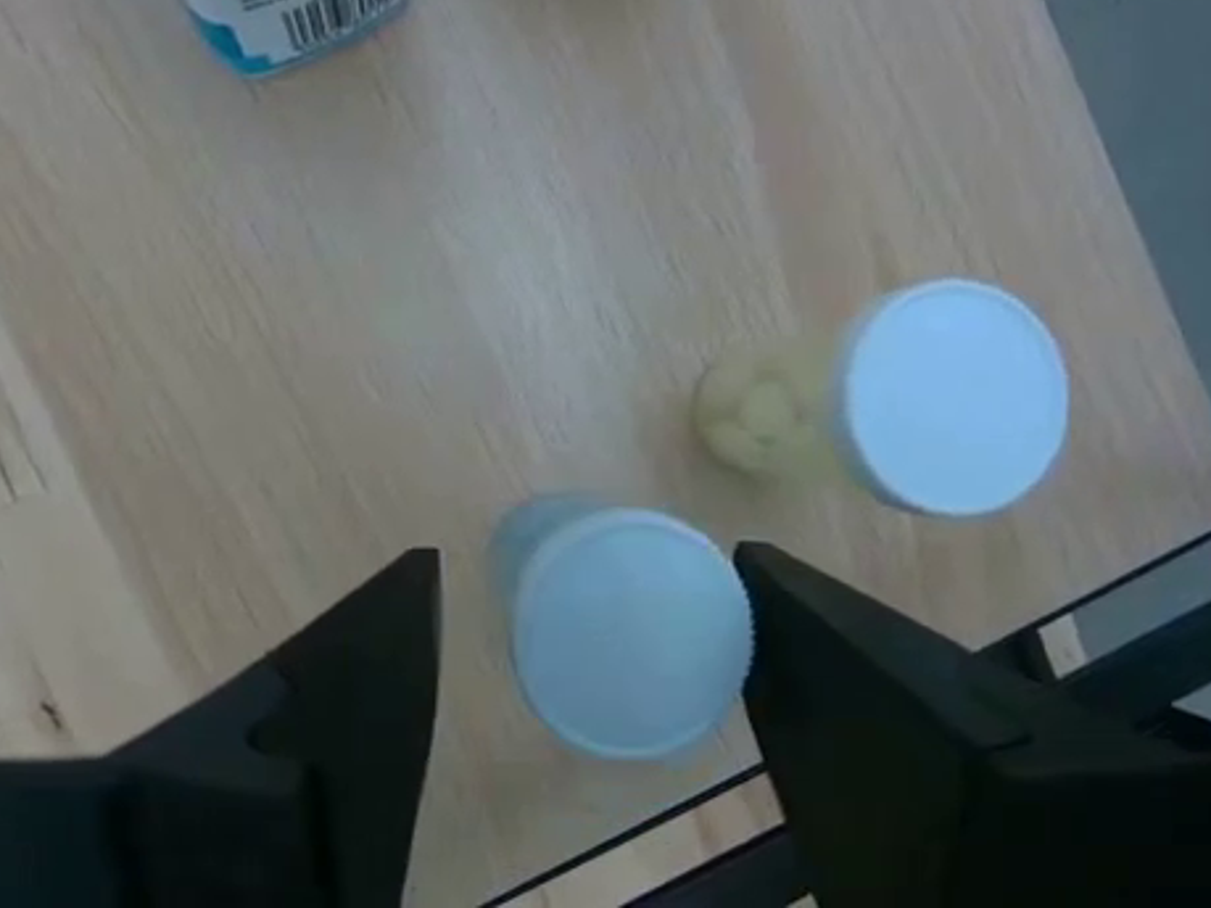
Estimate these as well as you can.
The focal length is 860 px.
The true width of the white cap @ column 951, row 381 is 27 millimetres.
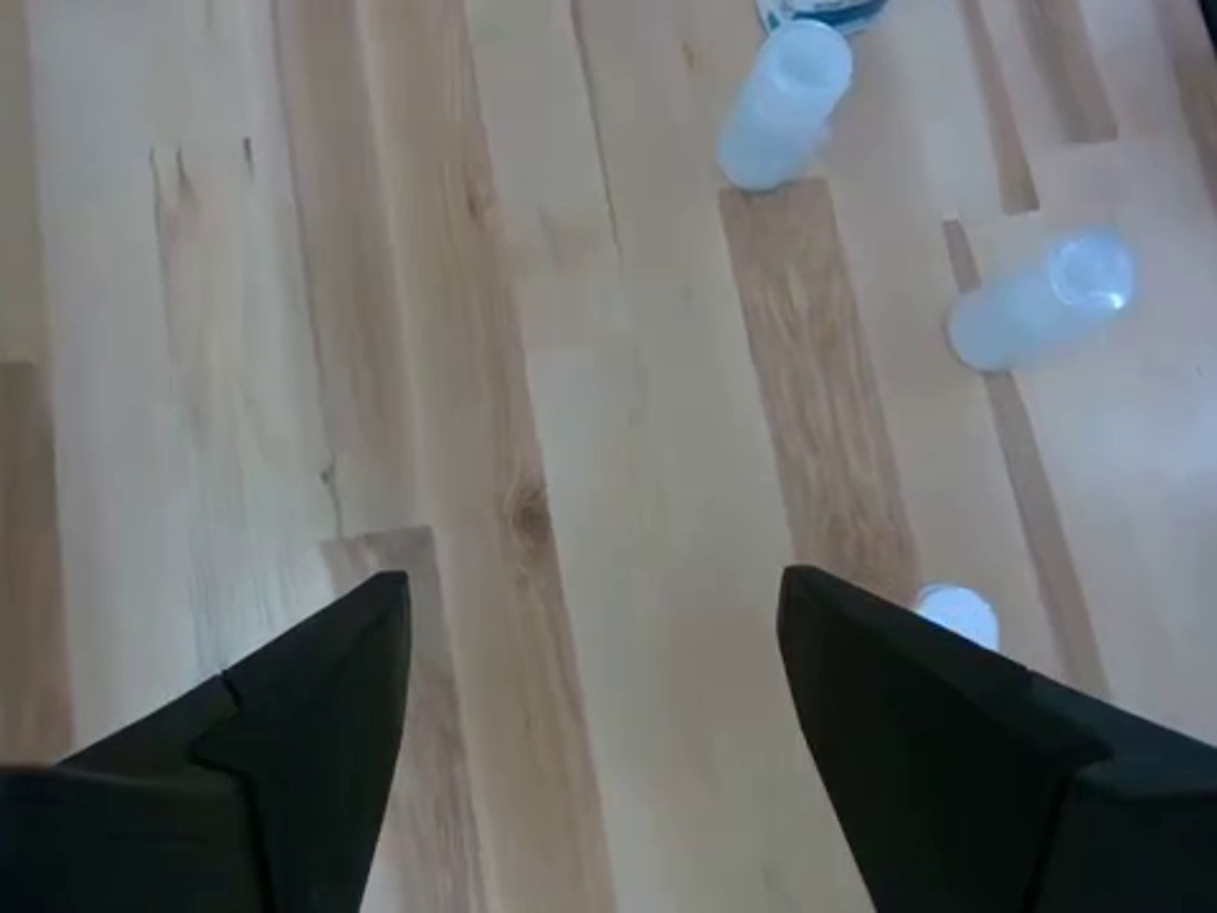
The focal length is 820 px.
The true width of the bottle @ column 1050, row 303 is 29 millimetres.
